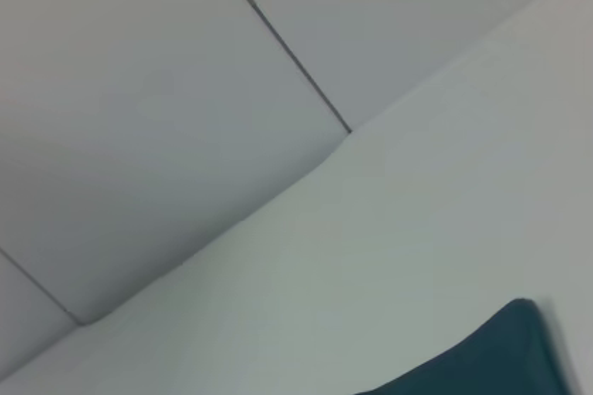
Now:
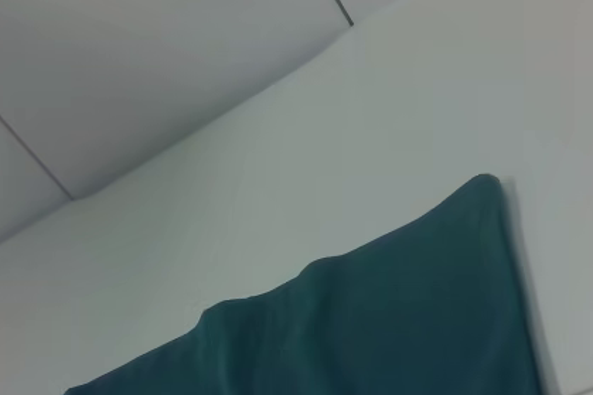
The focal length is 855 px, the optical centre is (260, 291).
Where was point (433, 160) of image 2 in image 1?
[459, 280]
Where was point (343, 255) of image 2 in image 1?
[376, 389]
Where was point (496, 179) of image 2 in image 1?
[532, 303]
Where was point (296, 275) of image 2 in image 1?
out of view
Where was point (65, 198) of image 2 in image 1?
[74, 324]
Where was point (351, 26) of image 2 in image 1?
[349, 132]
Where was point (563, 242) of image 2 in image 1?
out of view
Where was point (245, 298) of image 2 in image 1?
out of view
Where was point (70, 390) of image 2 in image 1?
out of view
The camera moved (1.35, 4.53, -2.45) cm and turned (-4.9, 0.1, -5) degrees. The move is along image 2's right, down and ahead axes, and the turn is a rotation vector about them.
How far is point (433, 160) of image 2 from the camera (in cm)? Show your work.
Same point in image 1: (459, 280)
Lens distortion: small
Without the rotation = (459, 280) rotated by (4.9, -0.1, 5) degrees = (462, 224)
Disparity in y = 224 - 160 = 64 px
Pixels from centre = 224 - 291 = -67 px
Depth = (focal length · move down - pixels from centre · move ahead) / disparity = (855 · 4.53 - (-67) · (-2.45)) / 64 = (3873.15 - 164.15) / 64 = 3709 / 64 = 58.0 cm
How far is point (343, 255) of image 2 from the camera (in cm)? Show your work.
Same point in image 1: (376, 389)
Lens distortion: small
Without the rotation = (376, 389) rotated by (4.9, -0.1, 5) degrees = (368, 325)
Disparity in y = 325 - 255 = 70 px
Pixels from centre = 325 - 291 = 34 px
Depth = (focal length · move down - pixels from centre · move ahead) / disparity = (855 · 4.53 - 34 · (-2.45)) / 70 = (3873.15 - (-83.3)) / 70 = 3956.45 / 70 = 56.5 cm
